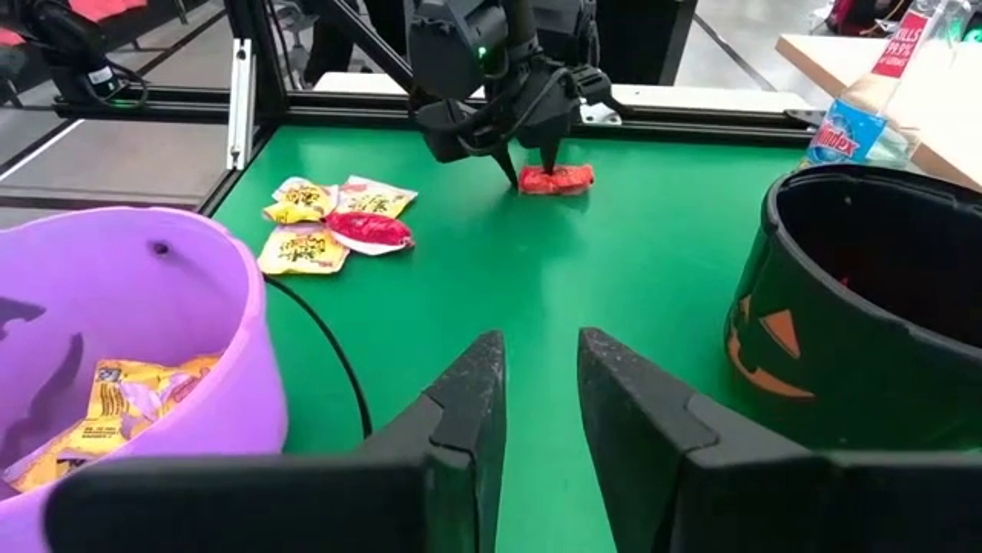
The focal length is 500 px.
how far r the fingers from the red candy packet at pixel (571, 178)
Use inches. 17.7 inches
